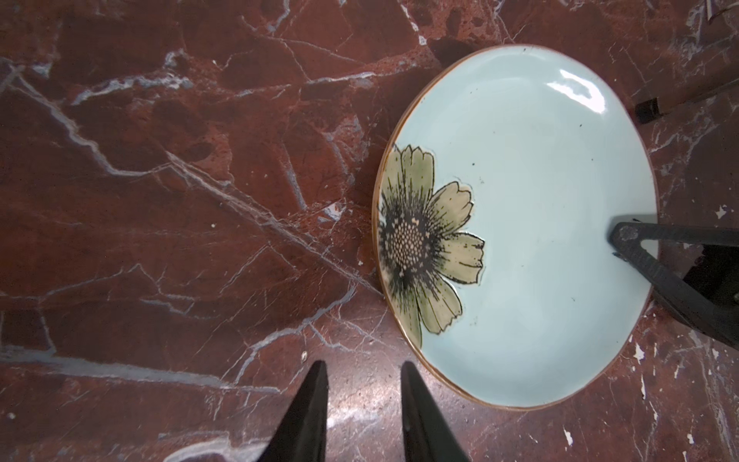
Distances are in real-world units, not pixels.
### What's the length of the vector from pixel (338,141) to pixel (240,91)? Round it.
6 cm

### Could you estimate how far pixel (371,290) is from the camera? Round it.
16 cm

### Pixel (432,285) is how far from the camera? Round it.
15 cm

### How far away does pixel (240,91) sit from the point where this was shot? Round it.
15 cm

### What's the range from the camera to pixel (320,99)? Round it.
15 cm

### Along the viewing direction, how far away is pixel (464,113)? Round it.
16 cm

### Give the depth of pixel (338,141) relative to the camera. Round it.
16 cm

### What's the distance from my viewpoint to pixel (369,425)? Round it.
15 cm

